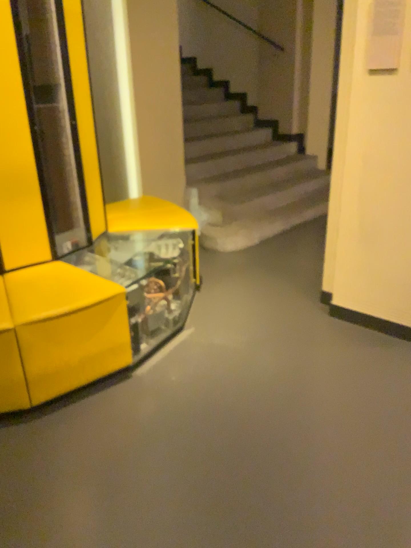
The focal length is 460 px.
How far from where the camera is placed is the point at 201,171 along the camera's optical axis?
189 inches

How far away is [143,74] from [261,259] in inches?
70.4

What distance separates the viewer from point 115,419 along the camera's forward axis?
2.06 meters

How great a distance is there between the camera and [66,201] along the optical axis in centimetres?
256

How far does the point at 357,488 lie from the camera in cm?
168

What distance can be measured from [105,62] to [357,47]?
2.12 m

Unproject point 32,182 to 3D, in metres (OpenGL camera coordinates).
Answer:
(-0.86, 0.43, -2.31)

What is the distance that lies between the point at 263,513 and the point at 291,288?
186 cm

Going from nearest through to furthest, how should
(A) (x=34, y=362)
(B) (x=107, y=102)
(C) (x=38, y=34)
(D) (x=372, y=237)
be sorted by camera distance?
(A) (x=34, y=362) < (C) (x=38, y=34) < (D) (x=372, y=237) < (B) (x=107, y=102)

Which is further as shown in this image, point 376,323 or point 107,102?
point 107,102

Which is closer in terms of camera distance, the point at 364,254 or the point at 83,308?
the point at 83,308

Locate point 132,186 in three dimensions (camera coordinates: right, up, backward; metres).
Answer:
(-0.62, 0.71, -4.00)

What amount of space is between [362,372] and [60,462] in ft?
4.82

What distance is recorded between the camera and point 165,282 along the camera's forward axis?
110 inches

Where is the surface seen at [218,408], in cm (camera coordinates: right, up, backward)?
(6, -64, -211)

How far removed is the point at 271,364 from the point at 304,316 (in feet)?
1.87

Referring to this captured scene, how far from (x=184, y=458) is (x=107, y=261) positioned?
1.21 metres

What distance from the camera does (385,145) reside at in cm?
232

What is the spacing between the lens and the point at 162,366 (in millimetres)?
2438

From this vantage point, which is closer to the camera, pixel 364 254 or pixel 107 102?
pixel 364 254

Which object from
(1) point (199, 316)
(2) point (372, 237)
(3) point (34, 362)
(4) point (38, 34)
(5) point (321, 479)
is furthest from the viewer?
(1) point (199, 316)

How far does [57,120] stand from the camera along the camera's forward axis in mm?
2402

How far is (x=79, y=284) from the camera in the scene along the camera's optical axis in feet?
7.20
